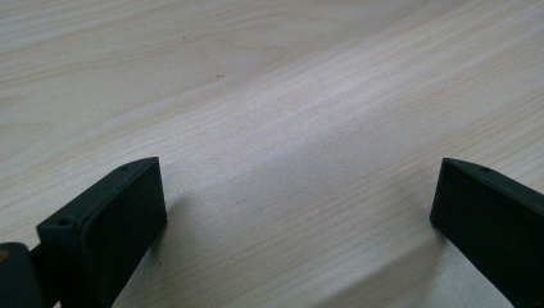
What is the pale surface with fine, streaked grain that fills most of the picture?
A wood-grain tabletop

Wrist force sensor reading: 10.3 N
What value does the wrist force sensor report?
10.3 N

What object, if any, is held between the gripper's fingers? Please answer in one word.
Nothing

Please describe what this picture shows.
The picture shows two black gripper fingers, spread apart at the left and right edges, in front of a bare, light-coloured wood-grain surface.

How far away from the viewer does the spot at pixel 95,103 sit? No need to be exact.
12cm from the camera.

Estimate how far from the lens the wooden table at 257,96 is. No need to be exact.
I'd estimate 12cm.

